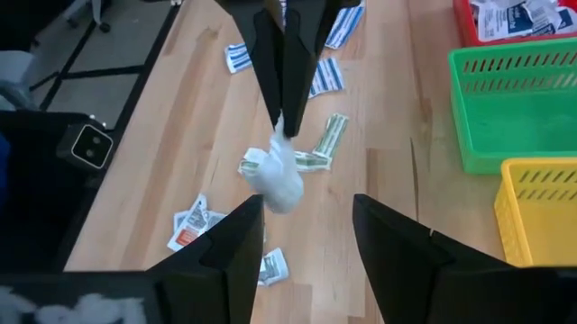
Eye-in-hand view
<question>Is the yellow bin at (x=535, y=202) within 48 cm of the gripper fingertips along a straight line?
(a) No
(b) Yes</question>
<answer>(b)</answer>
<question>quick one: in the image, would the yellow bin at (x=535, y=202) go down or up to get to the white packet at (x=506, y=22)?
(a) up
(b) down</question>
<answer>(a)</answer>
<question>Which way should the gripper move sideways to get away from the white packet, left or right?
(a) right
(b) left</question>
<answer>(b)</answer>
